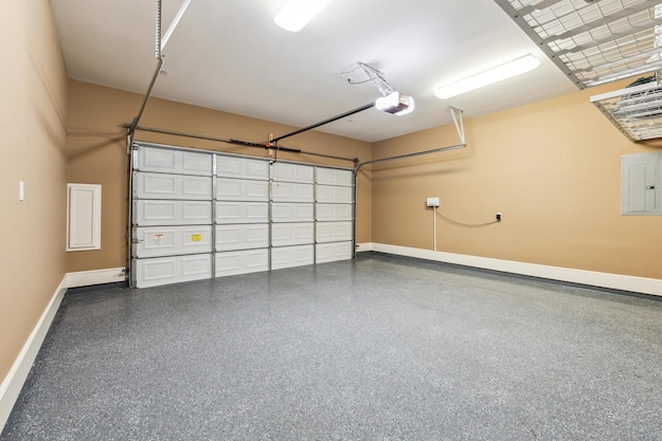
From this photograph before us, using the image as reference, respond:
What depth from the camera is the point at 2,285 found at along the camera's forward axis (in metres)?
1.58

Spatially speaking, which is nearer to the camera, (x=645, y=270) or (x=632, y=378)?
(x=632, y=378)

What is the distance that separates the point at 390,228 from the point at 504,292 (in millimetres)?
3476

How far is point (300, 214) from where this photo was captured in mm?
6243

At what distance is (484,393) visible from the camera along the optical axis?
173cm

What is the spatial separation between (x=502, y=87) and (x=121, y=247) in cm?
627

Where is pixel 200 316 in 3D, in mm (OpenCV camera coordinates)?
(-1438, 1066, 3087)

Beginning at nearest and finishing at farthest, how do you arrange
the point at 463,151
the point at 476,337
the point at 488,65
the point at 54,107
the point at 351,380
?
the point at 351,380
the point at 476,337
the point at 54,107
the point at 488,65
the point at 463,151

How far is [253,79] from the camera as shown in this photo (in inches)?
158

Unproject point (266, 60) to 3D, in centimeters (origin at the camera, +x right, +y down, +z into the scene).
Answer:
(-81, -200, 351)

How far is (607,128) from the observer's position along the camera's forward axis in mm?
4034

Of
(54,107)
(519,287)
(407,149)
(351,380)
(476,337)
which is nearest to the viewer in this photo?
(351,380)

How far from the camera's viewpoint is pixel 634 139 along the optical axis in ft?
12.2

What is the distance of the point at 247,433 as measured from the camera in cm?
143

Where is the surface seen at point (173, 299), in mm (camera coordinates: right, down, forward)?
(-2094, 1057, 3714)

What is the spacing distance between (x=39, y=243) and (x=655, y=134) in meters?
6.90

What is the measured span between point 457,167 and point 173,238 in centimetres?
559

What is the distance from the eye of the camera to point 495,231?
17.3ft

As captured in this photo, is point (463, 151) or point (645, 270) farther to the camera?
point (463, 151)

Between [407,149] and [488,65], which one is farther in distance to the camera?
[407,149]

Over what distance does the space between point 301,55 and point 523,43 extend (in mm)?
2506

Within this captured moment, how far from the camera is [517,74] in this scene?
11.9 ft

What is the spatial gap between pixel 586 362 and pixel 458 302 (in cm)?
146
